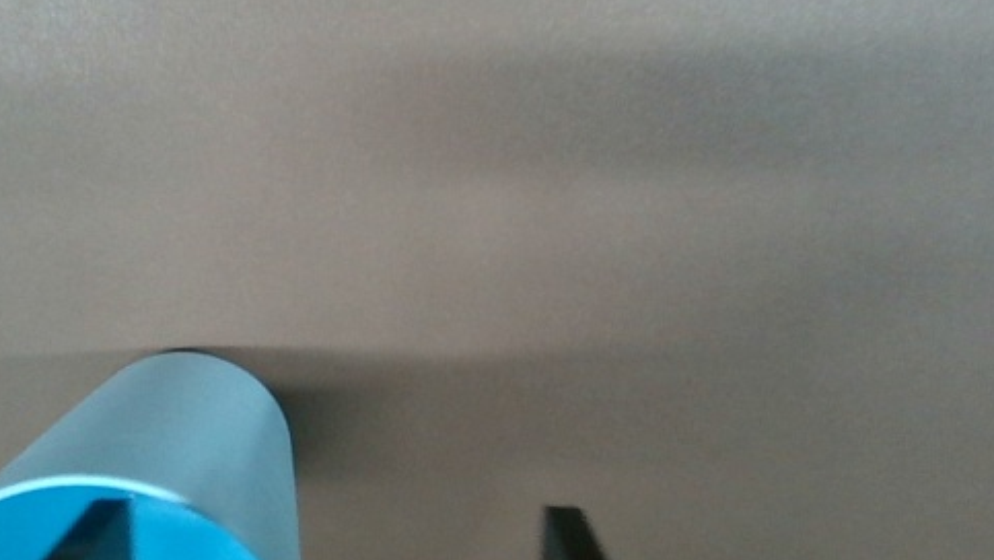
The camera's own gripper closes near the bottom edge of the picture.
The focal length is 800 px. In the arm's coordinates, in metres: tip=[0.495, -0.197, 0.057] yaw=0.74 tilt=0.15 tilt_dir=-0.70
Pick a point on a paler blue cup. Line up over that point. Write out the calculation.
Paler blue cup: pixel (182, 437)
Where the gripper would land: (345, 422)
Error right in the image: about -0.032 m
Error up in the image: about 0.025 m
Image right, in the arm's axes = (cos(yaw), sin(yaw)) = (cos(0.74), sin(0.74)) = (0.738, 0.674)
Image up, in the arm's axes = (-sin(yaw), cos(yaw)) = (-0.674, 0.738)
Move = error right * image right + error up * image up = -0.032 * (0.738, 0.674) + 0.025 * (-0.674, 0.738) = (-0.040, -0.003) m
Goal = tip + move = (0.495, -0.197) + (-0.040, -0.003) = (0.455, -0.200) m
Distance to move = sqrt((-0.040)^2 + (-0.003)^2) = 0.040 m
Lined up before the move (within 0.02 m)? 0.040 >= 0.02, so no
